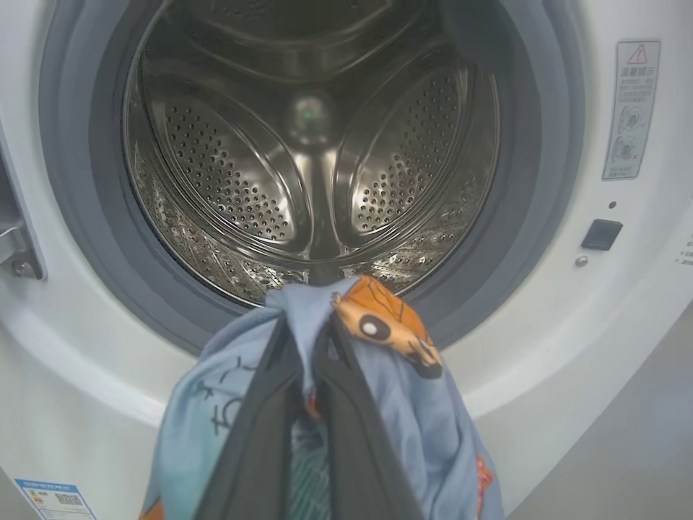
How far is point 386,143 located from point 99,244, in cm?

around 39.0 centimetres

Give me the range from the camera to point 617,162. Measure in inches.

around 8.8 inches

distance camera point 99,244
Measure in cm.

around 21.0 centimetres

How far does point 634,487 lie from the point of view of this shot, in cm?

around 58.1 centimetres

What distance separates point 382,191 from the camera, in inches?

around 21.1 inches

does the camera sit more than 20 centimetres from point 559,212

yes

